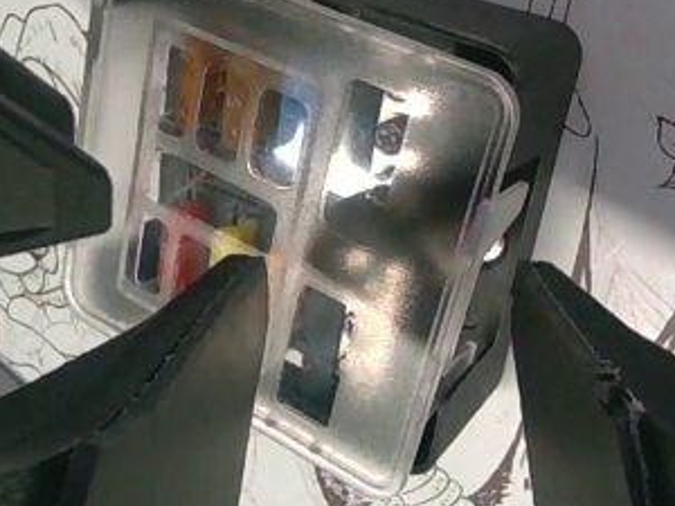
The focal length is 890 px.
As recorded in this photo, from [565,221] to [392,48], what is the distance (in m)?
0.057

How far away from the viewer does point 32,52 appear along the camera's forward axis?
242 mm

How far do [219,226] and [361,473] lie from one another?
0.176 ft

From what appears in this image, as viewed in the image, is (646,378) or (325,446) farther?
(325,446)

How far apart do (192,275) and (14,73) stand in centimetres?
5.8

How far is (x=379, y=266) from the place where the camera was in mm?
153

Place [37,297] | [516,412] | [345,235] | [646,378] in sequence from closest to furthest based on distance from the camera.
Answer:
[646,378] → [345,235] → [516,412] → [37,297]

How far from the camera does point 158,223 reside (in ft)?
0.586

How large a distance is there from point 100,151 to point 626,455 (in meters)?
0.133

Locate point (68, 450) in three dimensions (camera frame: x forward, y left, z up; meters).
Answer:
(0.070, 0.020, -0.015)

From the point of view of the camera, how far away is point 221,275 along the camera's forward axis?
0.132 meters

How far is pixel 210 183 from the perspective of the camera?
16.8 centimetres

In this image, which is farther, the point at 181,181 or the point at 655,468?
the point at 181,181

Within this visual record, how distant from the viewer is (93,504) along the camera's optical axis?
0.225 feet

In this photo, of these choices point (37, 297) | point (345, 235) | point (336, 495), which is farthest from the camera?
point (37, 297)

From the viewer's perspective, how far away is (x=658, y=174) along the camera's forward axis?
160 mm

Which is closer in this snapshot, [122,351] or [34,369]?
[122,351]

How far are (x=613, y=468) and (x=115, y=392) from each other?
48mm

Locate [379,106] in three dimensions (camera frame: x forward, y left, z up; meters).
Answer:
(0.144, -0.007, 0.024)

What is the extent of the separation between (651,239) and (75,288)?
12.2cm

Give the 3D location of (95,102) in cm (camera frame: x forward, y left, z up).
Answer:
(17.7, 4.8, 3.0)

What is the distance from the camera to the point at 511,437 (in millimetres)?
198

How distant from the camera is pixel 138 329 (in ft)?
0.357
